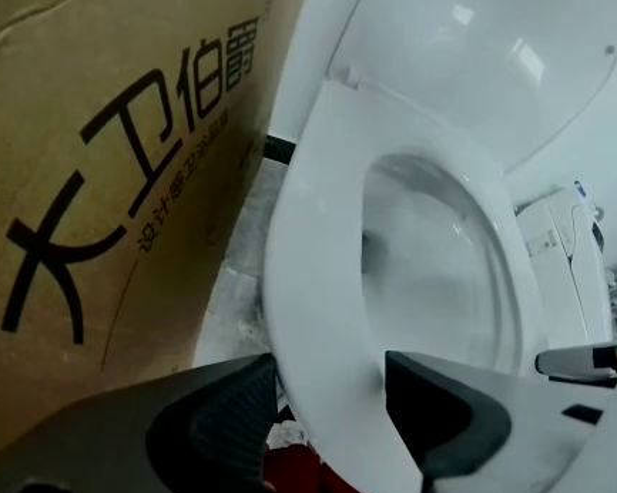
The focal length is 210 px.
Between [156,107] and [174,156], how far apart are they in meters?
0.052

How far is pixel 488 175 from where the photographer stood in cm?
26.1

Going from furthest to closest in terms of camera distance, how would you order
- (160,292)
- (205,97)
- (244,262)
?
1. (244,262)
2. (160,292)
3. (205,97)

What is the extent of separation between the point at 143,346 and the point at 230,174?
28.6 centimetres

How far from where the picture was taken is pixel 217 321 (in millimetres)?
466

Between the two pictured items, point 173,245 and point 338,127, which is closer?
point 338,127

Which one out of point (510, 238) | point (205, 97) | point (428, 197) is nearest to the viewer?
point (205, 97)

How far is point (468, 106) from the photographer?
0.739 feet

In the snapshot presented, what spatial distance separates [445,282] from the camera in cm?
31.4

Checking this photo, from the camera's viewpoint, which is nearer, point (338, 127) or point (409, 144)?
point (338, 127)

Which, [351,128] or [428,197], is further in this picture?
[428,197]

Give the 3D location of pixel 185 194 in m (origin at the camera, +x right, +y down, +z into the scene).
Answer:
(-0.130, -0.055, 0.213)

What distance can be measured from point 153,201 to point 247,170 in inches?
14.28

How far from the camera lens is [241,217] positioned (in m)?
0.573

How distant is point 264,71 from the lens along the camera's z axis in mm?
307

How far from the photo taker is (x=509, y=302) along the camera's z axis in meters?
0.212

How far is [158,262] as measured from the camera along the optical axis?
0.192 m

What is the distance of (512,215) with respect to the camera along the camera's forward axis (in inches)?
10.02

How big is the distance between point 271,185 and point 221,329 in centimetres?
42.4

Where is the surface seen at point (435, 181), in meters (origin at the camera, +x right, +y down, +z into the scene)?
(0.189, -0.100, 0.285)

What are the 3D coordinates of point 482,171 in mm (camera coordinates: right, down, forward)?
(261, -117, 258)

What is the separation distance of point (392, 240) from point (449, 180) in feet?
0.541

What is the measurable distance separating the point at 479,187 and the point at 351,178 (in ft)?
0.740
